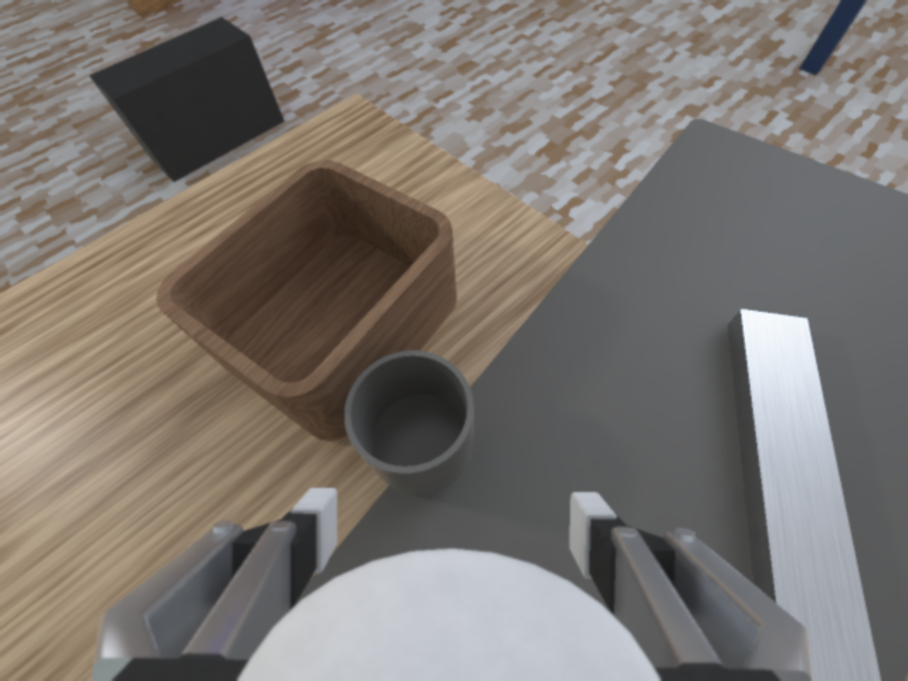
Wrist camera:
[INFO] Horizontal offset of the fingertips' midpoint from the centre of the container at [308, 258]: 13.7cm
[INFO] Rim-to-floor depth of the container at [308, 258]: 5.3cm
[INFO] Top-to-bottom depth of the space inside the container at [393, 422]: 4.4cm
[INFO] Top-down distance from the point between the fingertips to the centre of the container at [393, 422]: 5.0cm
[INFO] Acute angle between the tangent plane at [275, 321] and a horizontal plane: 0 degrees
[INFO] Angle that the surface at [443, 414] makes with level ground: 0 degrees
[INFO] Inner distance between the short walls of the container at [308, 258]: 10.7cm
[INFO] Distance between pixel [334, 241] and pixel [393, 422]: 13.0cm
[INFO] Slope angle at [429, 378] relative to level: 89 degrees
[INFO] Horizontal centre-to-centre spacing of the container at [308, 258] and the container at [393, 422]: 8.8cm
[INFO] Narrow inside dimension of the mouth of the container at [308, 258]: 8.8cm
